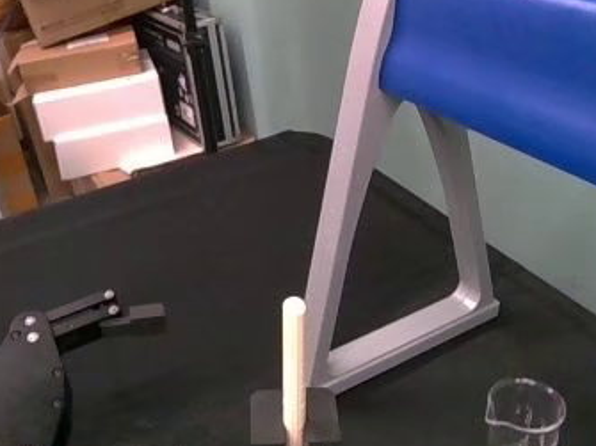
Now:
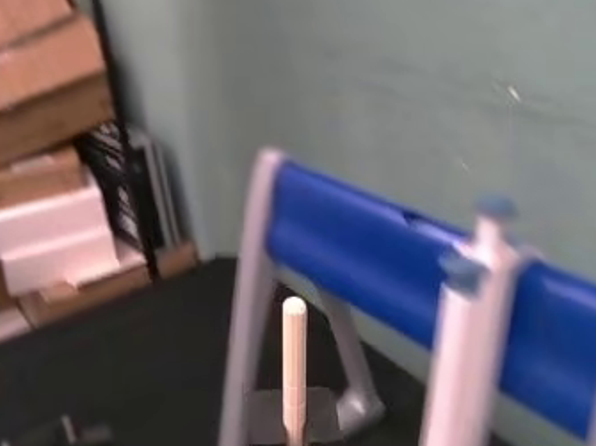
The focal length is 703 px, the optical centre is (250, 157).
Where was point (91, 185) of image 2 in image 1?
[149, 68]
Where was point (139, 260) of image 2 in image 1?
[196, 150]
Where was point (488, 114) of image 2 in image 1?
out of view
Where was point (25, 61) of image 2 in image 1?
out of view
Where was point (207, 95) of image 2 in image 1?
out of view
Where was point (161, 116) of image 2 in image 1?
out of view
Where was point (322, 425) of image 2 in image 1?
on the gripper
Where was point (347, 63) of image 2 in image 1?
out of view
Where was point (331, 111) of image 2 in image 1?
out of view
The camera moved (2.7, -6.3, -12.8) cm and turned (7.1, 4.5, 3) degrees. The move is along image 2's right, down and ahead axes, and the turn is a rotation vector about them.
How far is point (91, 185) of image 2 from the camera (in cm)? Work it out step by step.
In image 1: (149, 68)
Lens distortion: small
Corrected for the turn = (149, 68) rotated by (-7.1, -4.5, -3) degrees = (91, 162)
Shift in y = 162 - 185 = -23 px
Pixels from centre = 162 - 157 = 5 px
Depth = (focal length · move down - pixels from centre · move ahead) / shift = (703 · (-6.3) - 5 · (-12.8)) / (-23) = (-4428.9 - (-64)) / (-23) = -4364.9 / (-23) = 189.8 cm
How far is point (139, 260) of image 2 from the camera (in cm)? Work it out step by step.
In image 1: (196, 150)
Lens distortion: small
Corrected for the turn = (196, 150) rotated by (-7.1, -4.5, -3) degrees = (141, 242)
Shift in y = 242 - 260 = -18 px
Pixels from centre = 242 - 157 = 85 px
Depth = (focal length · move down - pixels from centre · move ahead) / shift = (703 · (-6.3) - 85 · (-12.8)) / (-18) = (-4428.9 - (-1088)) / (-18) = -3340.9 / (-18) = 185.6 cm
